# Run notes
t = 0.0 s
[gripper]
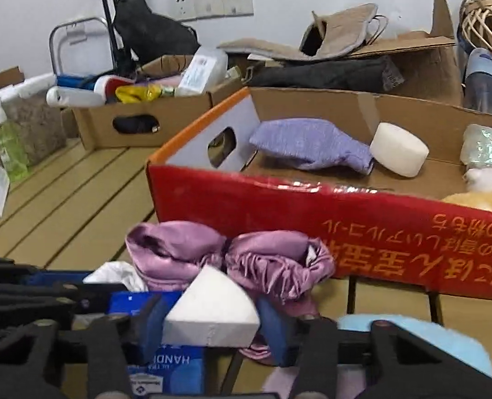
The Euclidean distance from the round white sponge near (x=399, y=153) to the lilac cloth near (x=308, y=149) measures 0.091 meters.
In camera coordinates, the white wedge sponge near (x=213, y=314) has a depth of 0.142 meters.
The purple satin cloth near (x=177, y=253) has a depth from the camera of 0.177 meters.
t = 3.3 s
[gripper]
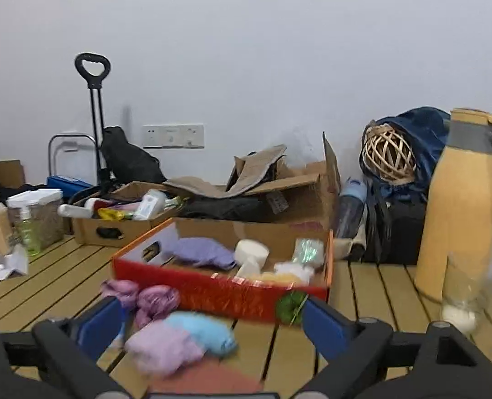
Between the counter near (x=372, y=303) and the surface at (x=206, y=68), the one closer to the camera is the counter near (x=372, y=303).
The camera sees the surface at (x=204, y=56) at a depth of 1.159 meters.
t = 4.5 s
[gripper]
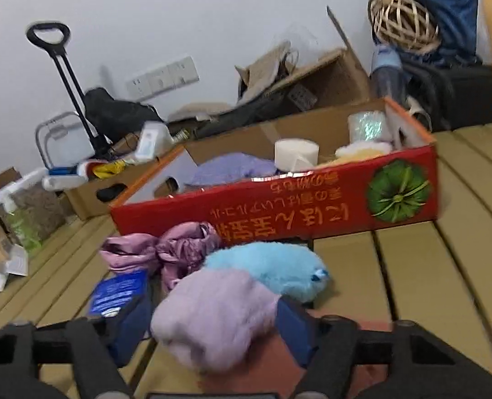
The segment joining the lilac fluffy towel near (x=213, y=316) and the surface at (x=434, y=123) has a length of 0.479 meters.
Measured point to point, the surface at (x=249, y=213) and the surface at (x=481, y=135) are 0.368 meters apart.
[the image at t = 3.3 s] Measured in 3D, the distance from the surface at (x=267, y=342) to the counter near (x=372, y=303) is 0.193 meters.
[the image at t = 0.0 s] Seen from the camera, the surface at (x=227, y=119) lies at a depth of 0.331 meters.
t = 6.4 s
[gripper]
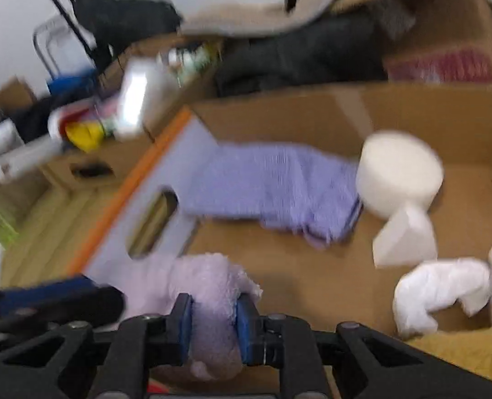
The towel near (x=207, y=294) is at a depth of 0.130 meters.
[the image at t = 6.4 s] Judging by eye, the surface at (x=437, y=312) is 0.166 meters from the camera.
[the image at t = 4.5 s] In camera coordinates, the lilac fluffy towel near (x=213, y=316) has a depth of 0.157 meters.
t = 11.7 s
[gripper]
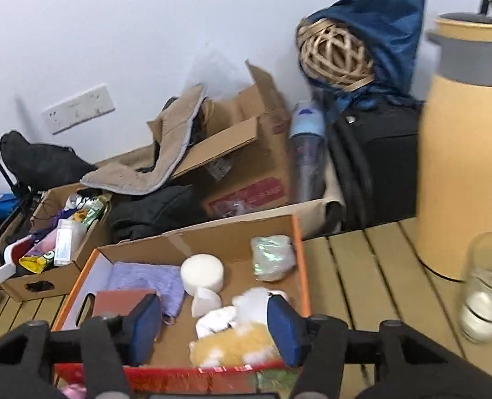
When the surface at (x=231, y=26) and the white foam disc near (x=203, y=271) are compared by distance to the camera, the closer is the white foam disc near (x=203, y=271).
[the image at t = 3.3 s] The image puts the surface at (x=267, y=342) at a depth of 0.404 meters.
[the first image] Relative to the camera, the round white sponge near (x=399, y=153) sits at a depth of 0.303 meters.
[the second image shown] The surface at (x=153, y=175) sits 1.079 meters from the camera.
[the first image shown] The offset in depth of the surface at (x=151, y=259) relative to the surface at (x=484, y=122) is -0.135 meters.
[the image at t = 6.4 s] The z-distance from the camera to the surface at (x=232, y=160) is 0.267 meters.
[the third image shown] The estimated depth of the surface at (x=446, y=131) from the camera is 0.443 meters.
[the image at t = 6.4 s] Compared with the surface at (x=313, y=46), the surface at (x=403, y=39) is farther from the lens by 0.063 meters.
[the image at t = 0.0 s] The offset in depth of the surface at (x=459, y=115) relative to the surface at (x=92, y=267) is 0.083 meters.
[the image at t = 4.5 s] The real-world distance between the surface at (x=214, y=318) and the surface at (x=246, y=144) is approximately 0.381 meters.
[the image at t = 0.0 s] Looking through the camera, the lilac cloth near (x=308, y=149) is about 0.325 meters away.
